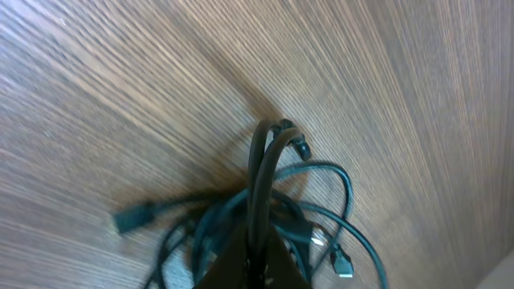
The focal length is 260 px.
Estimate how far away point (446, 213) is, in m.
0.368
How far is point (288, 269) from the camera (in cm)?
6.1
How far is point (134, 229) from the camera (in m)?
0.165
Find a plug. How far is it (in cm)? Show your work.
Position in the image: (136, 216)
Opposite edges: (116, 224), (152, 210)
Span in pixels = sqrt((152 - 116)**2 + (224 - 210)**2) = 39 px
True span ~ 2.3 cm
Distance from the camera = focal length * true span / span in pixels = 260 * 2.3 / 39 = 15.3 cm
